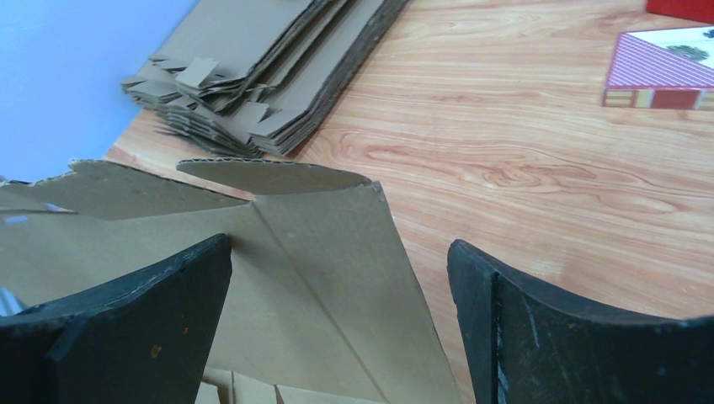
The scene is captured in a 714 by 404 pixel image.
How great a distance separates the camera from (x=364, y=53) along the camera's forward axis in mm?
460

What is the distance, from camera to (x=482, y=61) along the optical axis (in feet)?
1.25

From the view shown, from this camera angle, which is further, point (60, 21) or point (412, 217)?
point (60, 21)

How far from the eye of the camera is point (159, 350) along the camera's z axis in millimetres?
93

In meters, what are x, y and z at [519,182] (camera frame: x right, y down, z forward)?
(0.137, -0.015, 0.296)

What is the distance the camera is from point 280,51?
0.49 m

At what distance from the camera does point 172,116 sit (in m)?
0.47

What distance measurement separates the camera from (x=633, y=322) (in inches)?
2.30

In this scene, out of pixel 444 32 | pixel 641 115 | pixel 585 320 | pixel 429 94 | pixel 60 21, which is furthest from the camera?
pixel 60 21

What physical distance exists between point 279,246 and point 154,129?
59.9 cm

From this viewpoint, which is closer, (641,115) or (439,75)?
(641,115)

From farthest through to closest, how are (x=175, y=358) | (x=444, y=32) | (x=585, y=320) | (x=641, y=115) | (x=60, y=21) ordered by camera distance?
(x=60, y=21) → (x=444, y=32) → (x=641, y=115) → (x=175, y=358) → (x=585, y=320)

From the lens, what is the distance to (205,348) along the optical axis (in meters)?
0.12

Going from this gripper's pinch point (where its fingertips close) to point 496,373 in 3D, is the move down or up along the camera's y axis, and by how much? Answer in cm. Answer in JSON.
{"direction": "down", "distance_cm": 2.9}

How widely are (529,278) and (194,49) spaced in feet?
2.24

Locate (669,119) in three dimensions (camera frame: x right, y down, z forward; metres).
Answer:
(0.239, -0.060, 0.270)

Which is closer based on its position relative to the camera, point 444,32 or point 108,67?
point 444,32

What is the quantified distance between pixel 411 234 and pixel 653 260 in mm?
166

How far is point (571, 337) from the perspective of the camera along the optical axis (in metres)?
0.06

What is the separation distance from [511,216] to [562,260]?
0.160 ft

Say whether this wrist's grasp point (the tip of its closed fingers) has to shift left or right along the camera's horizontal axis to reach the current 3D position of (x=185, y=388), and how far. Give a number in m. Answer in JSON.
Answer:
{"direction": "left", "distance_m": 0.044}

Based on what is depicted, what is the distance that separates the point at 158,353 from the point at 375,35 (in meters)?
0.46

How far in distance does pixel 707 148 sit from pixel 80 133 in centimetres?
89.8

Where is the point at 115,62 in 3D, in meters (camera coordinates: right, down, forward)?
(-0.472, -0.273, 0.711)

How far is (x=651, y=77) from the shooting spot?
271 millimetres

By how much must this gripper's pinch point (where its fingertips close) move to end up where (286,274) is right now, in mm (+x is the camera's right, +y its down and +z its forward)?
(-24, 15, 12)

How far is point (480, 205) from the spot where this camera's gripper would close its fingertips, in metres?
0.19
